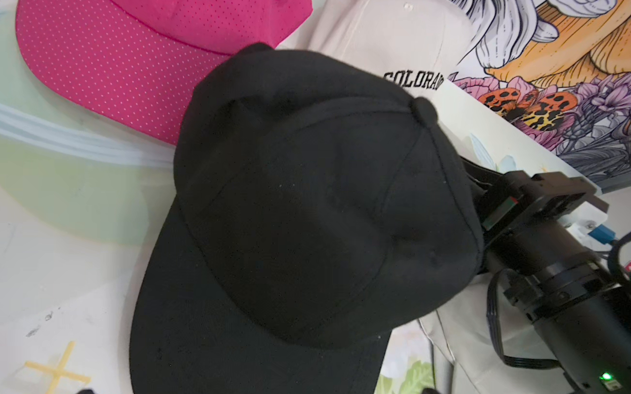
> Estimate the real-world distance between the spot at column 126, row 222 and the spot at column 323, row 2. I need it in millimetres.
345
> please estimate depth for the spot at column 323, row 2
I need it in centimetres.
41.8
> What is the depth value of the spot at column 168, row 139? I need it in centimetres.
21.5
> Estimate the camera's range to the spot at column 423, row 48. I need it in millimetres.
321
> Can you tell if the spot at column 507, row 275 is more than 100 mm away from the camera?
yes
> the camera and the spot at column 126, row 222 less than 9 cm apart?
no
